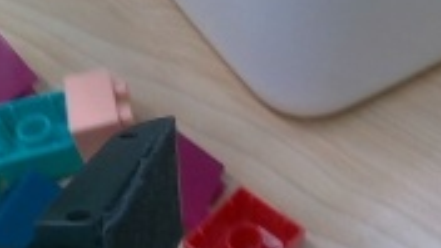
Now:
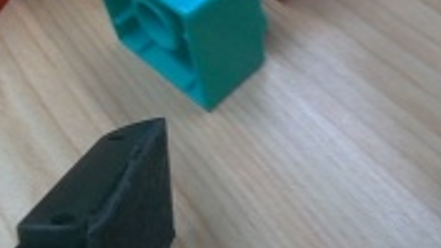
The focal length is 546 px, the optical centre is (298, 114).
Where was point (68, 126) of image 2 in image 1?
out of view
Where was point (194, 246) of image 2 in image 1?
out of view
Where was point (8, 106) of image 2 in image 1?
out of view
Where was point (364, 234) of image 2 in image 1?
out of view
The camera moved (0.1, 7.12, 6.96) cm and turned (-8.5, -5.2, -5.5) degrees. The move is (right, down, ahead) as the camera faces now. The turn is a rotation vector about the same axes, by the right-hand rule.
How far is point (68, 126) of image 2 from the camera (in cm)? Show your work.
Match in image 1: out of view, so can't triangulate
Estimated depth ≈ 11.8 cm
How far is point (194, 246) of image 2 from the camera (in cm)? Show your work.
Match in image 1: out of view, so can't triangulate
Estimated depth ≈ 10.5 cm
